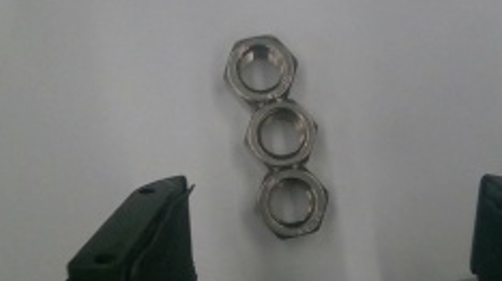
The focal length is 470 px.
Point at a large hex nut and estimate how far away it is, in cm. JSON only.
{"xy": [262, 48], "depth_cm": 14.2}
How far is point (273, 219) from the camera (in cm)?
14.5
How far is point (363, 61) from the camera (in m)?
0.151
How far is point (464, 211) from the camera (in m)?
0.151
